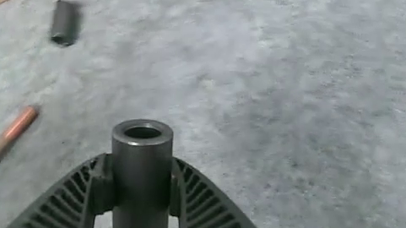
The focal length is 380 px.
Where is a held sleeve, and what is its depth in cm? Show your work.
Position in the image: (141, 147)
Endpoints: (116, 181), (170, 181)
Apparent size = 170 - 116 = 54 px
Real size ~ 1.7 cm
Distance from the camera = focal length * real size / apparent size = 380 * 1.7 / 54 = 12.0 cm
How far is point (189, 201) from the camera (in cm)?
11.1
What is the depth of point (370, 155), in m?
0.22
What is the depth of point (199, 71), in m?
0.26
